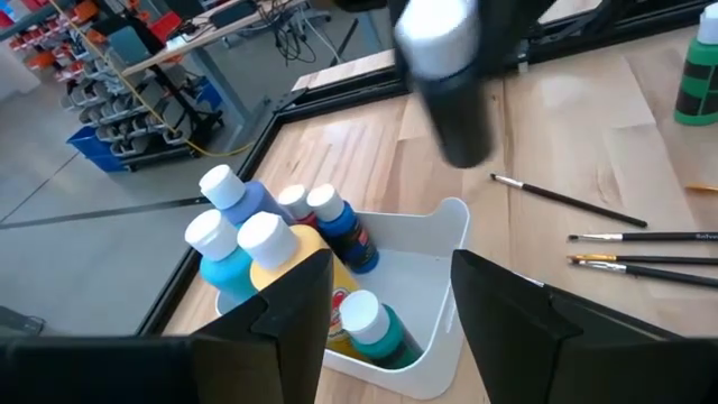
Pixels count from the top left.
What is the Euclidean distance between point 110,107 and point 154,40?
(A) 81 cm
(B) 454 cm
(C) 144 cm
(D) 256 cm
(A)
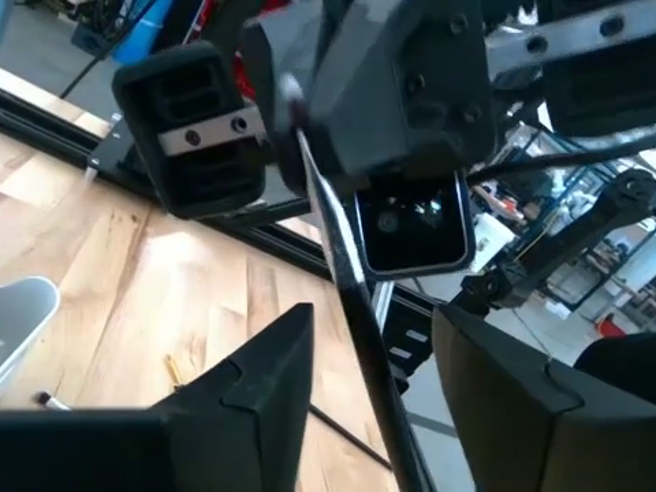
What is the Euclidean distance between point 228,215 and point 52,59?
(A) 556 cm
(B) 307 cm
(B)
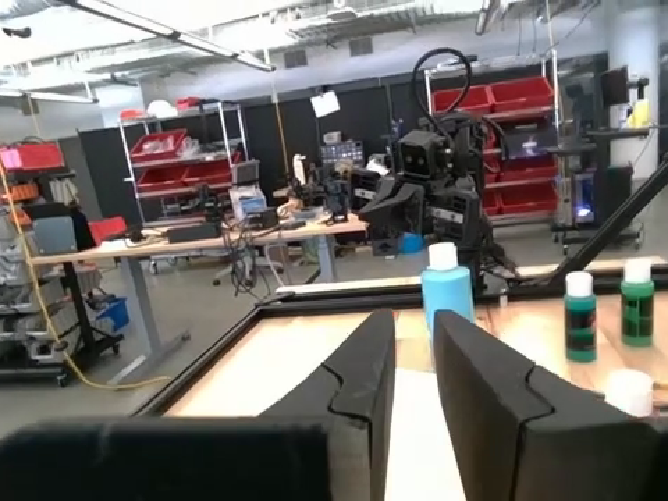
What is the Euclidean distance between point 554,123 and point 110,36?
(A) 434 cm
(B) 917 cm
(A)
